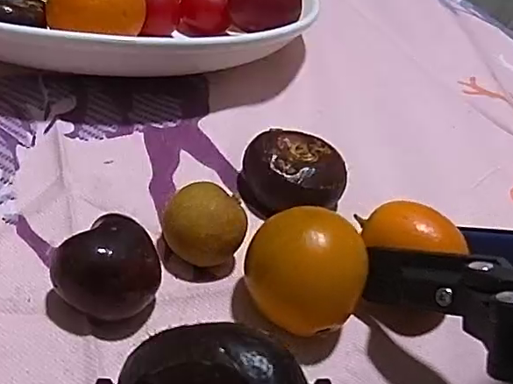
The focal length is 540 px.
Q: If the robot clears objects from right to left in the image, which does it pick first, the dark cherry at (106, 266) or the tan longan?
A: the tan longan
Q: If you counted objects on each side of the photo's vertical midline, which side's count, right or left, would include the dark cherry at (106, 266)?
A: left
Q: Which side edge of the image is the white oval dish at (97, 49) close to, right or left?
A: left
